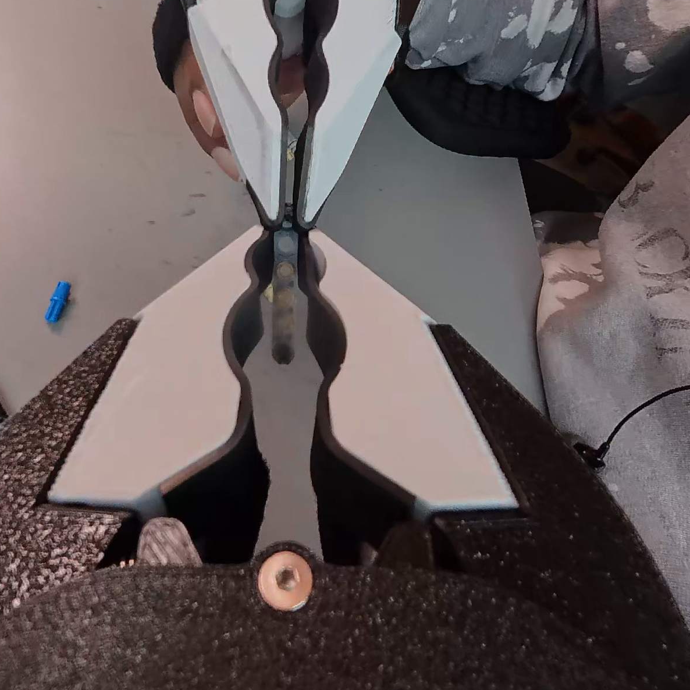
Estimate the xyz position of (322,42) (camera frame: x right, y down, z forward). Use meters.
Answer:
(-0.007, -0.085, 0.120)

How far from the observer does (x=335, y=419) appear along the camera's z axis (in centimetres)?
7.8

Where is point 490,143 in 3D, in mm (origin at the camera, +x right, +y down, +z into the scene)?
(103, -149, 338)

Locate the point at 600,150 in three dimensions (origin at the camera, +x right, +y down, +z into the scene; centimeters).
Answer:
(102.3, -80.7, 195.0)

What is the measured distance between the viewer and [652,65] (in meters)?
0.311

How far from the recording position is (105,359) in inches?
3.27

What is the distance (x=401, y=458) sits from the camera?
2.91 inches

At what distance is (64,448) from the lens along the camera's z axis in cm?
6.9

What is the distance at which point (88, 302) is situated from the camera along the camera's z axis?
0.569 feet

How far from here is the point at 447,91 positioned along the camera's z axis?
1.058 feet

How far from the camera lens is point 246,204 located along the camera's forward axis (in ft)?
0.746

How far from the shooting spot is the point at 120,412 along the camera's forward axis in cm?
7.5
